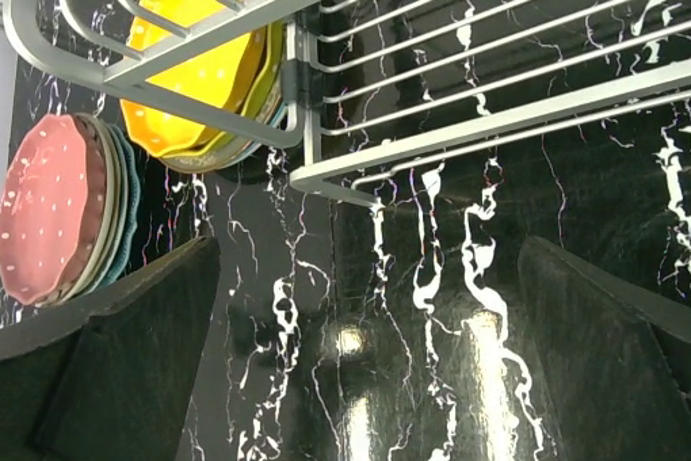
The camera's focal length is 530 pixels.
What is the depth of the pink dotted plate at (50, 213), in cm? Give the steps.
Physical size ~ 19.0 cm
Edges: (32, 302), (71, 117)
Apparent size = sqrt((71 - 32)**2 + (302 - 117)**2) = 189 px
Depth = focal length * physical size / apparent size = 530 * 19.0 / 189 = 53.3 cm
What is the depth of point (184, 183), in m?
0.520
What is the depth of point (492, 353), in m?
0.323
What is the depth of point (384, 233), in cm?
38.0
